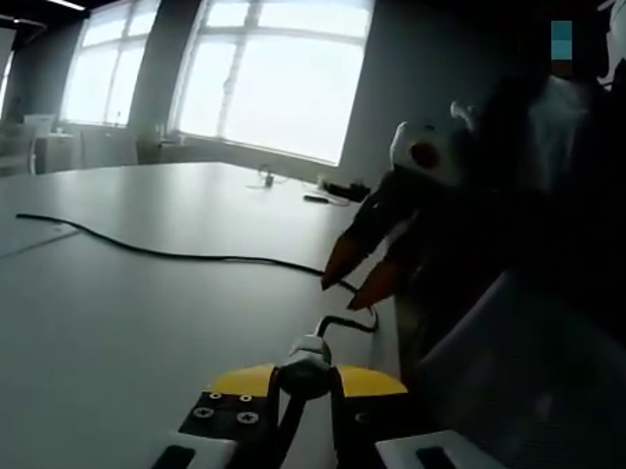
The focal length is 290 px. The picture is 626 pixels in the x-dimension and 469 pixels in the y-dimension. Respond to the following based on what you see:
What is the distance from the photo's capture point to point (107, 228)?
0.476 meters

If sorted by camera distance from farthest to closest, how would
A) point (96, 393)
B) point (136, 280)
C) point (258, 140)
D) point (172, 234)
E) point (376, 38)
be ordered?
point (258, 140), point (376, 38), point (172, 234), point (136, 280), point (96, 393)

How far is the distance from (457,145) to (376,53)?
235.7cm

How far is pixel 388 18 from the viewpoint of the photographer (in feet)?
6.321

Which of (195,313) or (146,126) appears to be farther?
(146,126)

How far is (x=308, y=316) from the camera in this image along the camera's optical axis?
1.293ft

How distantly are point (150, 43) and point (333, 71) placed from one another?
2218 mm

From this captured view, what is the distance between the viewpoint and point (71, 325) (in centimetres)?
22.4

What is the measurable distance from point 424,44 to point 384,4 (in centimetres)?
51.4

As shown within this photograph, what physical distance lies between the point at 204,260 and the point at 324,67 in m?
2.313

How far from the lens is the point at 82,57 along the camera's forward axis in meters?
2.751

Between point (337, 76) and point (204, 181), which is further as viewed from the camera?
point (337, 76)

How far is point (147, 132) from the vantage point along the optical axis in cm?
259.9

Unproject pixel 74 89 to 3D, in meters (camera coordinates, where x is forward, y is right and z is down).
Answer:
(2.891, -3.557, -2.198)

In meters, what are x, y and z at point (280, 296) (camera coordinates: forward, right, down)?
(0.426, -0.048, 0.092)

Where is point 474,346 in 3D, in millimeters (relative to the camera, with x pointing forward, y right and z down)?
(242, 159, 110)

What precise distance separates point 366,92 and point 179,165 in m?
1.549

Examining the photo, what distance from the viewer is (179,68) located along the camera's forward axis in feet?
8.133

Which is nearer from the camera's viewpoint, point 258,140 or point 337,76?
point 337,76

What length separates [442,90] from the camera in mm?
1974

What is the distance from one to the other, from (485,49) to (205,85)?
103.23 inches

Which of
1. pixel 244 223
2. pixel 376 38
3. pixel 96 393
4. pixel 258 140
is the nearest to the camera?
pixel 96 393

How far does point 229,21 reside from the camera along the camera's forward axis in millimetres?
2305
